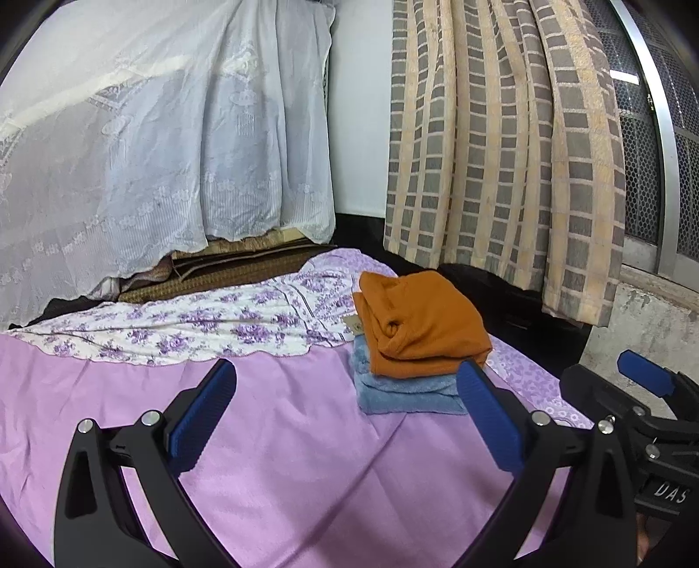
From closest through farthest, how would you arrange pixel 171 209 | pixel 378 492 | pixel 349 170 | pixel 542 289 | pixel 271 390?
pixel 378 492 → pixel 271 390 → pixel 542 289 → pixel 171 209 → pixel 349 170

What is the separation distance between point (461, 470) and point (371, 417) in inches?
5.04

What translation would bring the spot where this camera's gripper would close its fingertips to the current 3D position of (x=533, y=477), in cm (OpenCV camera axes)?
(4.6, 1.2, -8.9)

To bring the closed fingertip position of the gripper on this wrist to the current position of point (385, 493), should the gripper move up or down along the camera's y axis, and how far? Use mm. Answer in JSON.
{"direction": "down", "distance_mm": 160}

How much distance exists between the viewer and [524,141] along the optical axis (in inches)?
17.39

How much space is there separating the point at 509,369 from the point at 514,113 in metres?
0.570

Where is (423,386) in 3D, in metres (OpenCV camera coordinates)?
(0.090, 0.116, 0.295)

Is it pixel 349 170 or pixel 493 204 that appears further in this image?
pixel 349 170

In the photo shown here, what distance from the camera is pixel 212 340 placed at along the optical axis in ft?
1.474

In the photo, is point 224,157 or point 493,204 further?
point 224,157

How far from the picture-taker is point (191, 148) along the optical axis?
553 millimetres

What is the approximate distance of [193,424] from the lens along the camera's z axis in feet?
0.228

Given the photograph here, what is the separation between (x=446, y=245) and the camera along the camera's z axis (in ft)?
2.051

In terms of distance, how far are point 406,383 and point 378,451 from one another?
0.087m

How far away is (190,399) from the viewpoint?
0.077m

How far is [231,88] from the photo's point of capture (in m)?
0.579

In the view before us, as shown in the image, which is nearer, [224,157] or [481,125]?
[481,125]

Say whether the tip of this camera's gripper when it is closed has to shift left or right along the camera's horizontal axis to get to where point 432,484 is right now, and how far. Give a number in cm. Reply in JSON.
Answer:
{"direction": "right", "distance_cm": 8.5}

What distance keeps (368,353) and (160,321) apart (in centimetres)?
41.5

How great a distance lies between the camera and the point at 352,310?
1.816 ft

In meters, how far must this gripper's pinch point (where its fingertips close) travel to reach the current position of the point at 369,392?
0.206

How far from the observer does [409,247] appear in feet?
2.083

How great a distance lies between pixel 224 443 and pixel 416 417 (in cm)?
23.3

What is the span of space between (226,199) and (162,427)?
721 mm

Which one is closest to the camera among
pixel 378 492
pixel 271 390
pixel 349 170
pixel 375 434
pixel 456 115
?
pixel 378 492

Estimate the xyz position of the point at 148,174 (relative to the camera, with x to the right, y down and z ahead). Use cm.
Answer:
(-51.6, -29.7, 51.5)

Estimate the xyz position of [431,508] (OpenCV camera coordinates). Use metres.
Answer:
(0.078, 0.204, 0.177)
